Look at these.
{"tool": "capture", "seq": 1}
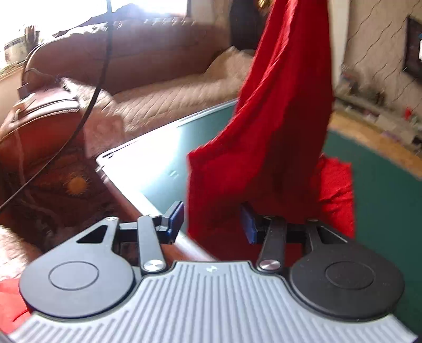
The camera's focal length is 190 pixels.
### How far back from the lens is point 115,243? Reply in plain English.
Approximately 2.7 inches.

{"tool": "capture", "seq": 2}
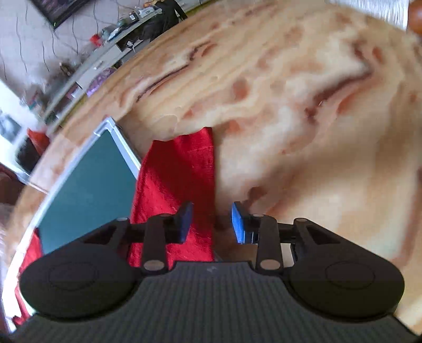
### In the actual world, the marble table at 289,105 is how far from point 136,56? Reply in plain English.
Straight line: 19.3 inches.

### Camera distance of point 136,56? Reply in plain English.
About 19.2 inches from the camera.

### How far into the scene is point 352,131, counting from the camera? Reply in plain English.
Looks like 6.4 inches.

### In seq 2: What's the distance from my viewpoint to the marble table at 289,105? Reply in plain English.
8.1 inches, roughly.

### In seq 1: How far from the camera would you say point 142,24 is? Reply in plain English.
Around 46.4 inches.

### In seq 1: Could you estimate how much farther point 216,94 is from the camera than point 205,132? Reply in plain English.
Around 23.4 inches, I think.

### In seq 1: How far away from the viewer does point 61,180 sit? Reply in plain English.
About 24.8 inches from the camera.

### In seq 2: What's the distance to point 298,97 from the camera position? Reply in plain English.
It's roughly 8.1 inches from the lens.

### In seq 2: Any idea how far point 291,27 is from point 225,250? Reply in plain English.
My estimate is 15.2 inches.

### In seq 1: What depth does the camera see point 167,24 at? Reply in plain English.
Depth: 51.5 inches.

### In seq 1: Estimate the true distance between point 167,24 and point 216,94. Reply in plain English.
About 33.7 inches, straight-line.

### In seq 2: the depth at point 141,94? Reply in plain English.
I'd say 13.6 inches.

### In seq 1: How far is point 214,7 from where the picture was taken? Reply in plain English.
About 81.0 inches from the camera.

